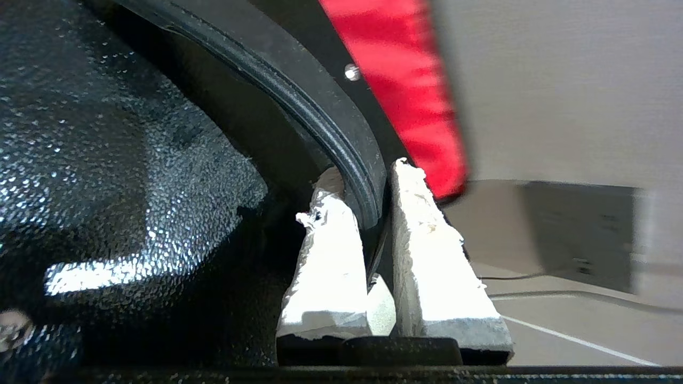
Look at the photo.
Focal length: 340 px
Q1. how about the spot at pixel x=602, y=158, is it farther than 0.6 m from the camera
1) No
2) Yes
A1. 1

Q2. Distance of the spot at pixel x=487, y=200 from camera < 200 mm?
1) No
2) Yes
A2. 1

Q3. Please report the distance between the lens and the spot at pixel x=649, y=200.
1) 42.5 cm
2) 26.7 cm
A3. 2

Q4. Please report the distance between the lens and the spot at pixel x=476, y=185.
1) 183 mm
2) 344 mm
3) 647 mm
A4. 2

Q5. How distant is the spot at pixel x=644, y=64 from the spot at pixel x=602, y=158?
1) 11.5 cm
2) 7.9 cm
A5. 2

